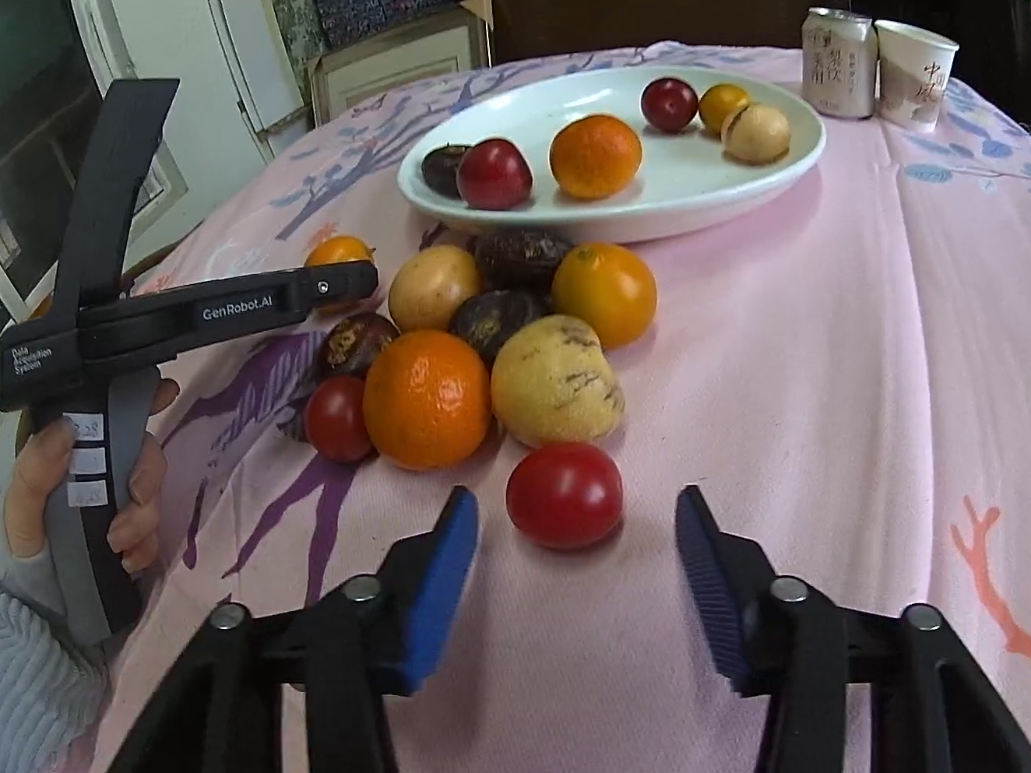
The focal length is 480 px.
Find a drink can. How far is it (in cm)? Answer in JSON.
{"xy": [838, 61], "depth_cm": 27.4}
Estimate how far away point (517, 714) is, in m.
0.101
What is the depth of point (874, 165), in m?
0.248
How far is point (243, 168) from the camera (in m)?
1.085
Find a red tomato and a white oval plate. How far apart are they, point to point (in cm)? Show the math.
Red tomato: at (564, 494), depth ≈ 12.1 cm
White oval plate: at (654, 212), depth ≈ 17.6 cm
Offset across the image ≈ 9.9 cm
Depth offset = 17.6 − 12.1 = 5.5 cm
Total distance = √(offset across the image² + depth offset²) = √(9.9² + 5.5²) = 11.3 cm
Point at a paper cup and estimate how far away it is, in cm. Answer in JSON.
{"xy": [916, 72], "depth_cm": 24.3}
